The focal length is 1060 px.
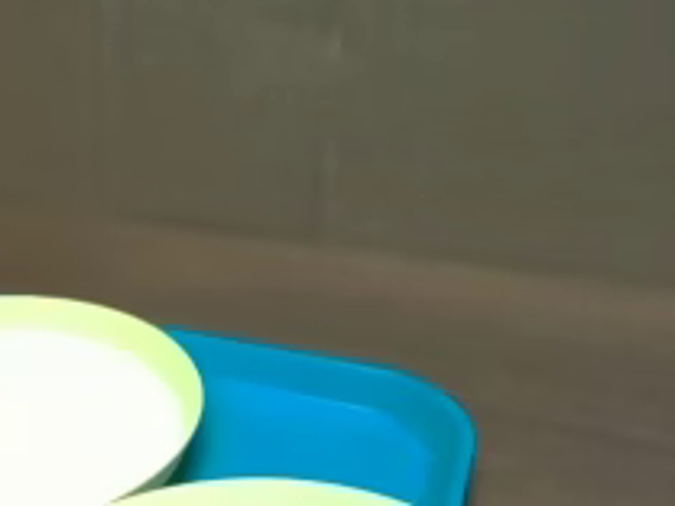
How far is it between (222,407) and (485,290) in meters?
0.197

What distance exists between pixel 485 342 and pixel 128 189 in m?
0.255

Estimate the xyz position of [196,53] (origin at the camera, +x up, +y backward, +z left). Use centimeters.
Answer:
(12.0, -63.1, 8.6)

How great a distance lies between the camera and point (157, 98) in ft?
2.126

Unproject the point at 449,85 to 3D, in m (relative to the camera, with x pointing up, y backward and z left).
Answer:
(0.092, -0.604, -0.058)

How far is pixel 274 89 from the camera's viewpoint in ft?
2.061

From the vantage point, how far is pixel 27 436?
0.436m

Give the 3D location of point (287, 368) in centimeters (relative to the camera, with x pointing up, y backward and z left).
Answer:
(-5.3, -49.1, 2.5)

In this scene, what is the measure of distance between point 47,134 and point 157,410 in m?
0.290

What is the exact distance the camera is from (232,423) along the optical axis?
46.0 centimetres

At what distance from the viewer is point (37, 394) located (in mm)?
466

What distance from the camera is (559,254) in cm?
62.4

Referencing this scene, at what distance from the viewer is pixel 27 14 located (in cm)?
64.8

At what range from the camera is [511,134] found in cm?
60.7

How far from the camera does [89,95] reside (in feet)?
2.159

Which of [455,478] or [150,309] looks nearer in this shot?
[455,478]

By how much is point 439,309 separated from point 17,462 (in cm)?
25.4

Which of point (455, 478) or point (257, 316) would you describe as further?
point (257, 316)

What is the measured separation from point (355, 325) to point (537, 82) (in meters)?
0.164
